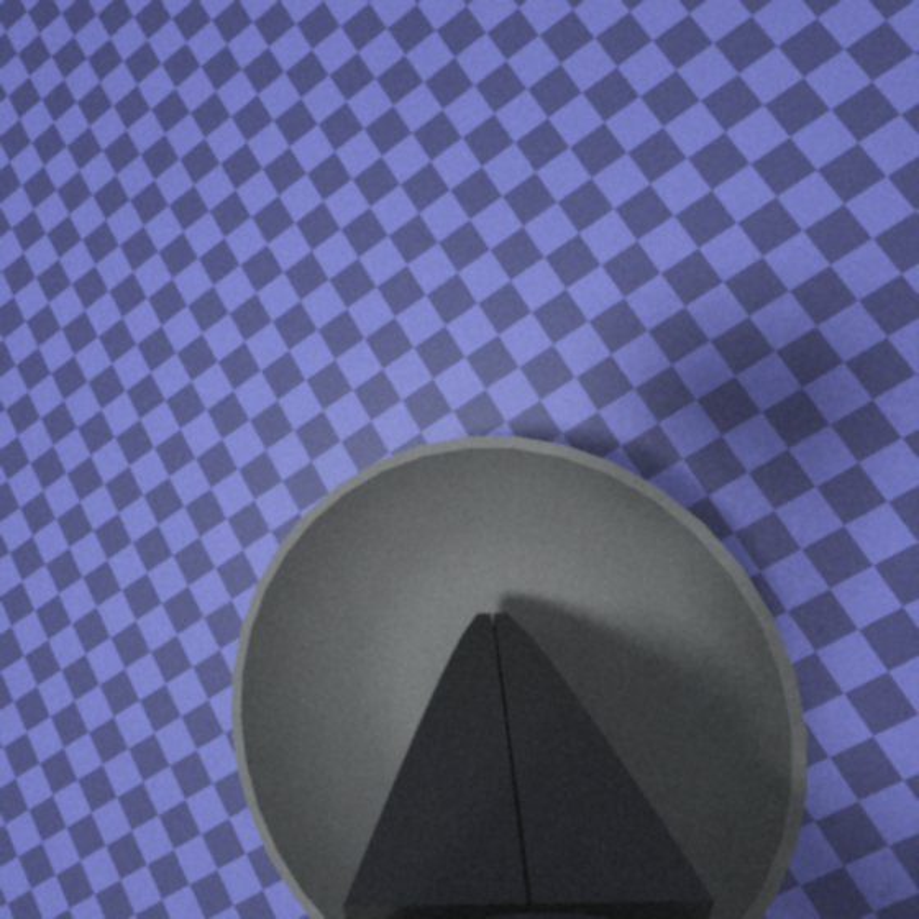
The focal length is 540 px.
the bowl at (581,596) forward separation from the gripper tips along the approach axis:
1 centimetre
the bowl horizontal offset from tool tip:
Right: 3 centimetres
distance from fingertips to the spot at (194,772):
13 centimetres
